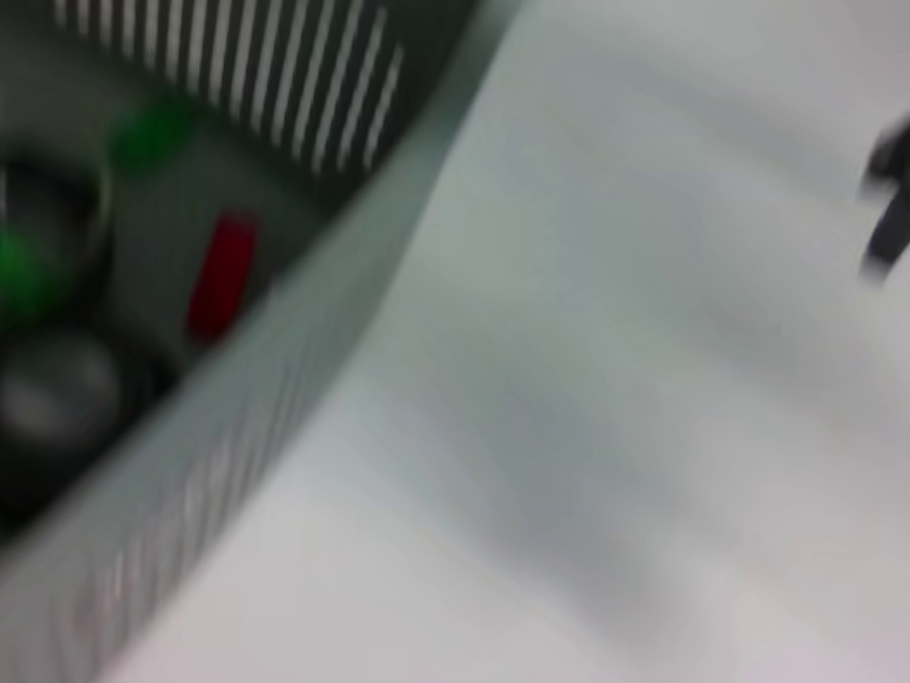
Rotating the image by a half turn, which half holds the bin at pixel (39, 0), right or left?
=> right
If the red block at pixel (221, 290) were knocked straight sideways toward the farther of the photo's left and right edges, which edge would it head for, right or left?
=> right
